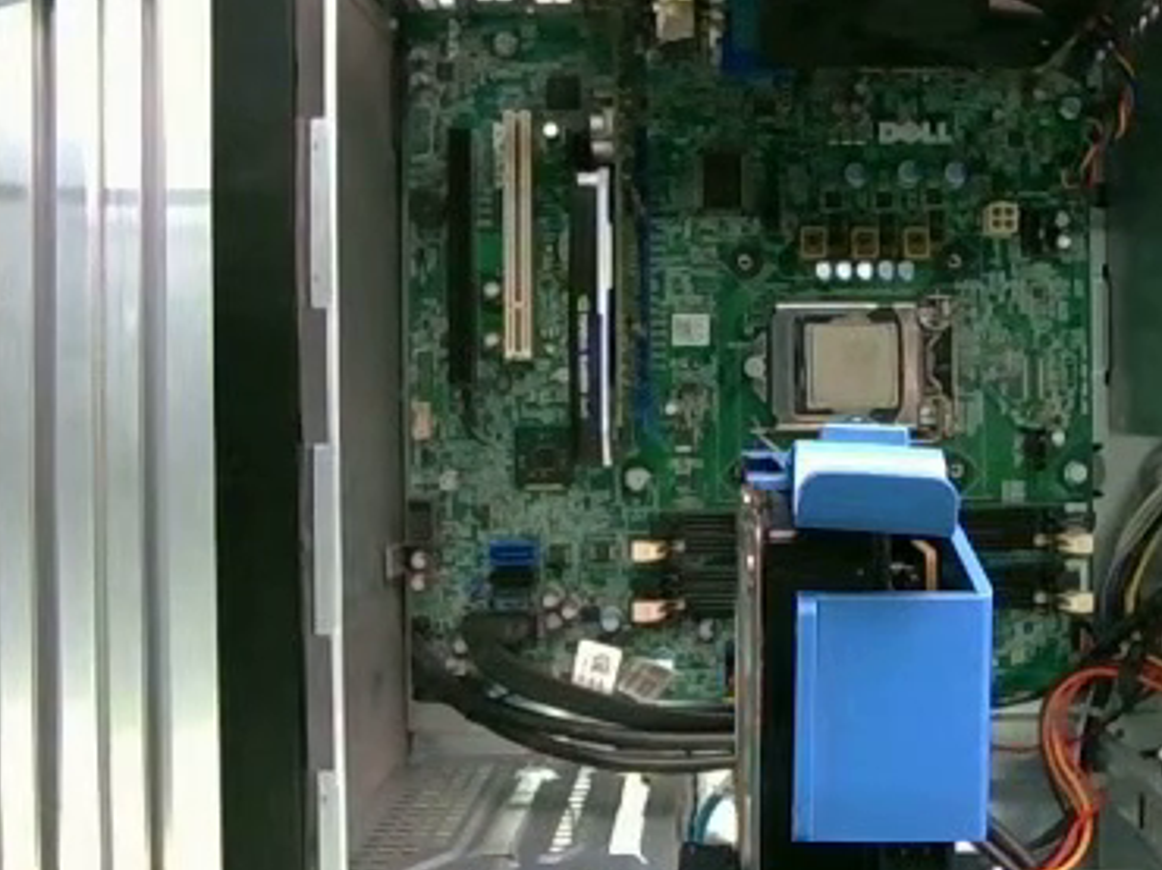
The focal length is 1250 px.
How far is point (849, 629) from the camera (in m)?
0.122
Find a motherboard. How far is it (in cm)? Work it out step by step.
Location: (686, 255)
Edge pixels: (406, 350), (1090, 336)
Size in pixels = sqrt((1090 - 406)**2 + (350 - 336)**2) = 684 px
True size ~ 24.4 cm
Depth = focal length * true size / size in pixels = 1250 * 24.4 / 684 = 44.6 cm
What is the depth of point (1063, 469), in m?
0.447
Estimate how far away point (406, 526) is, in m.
0.430
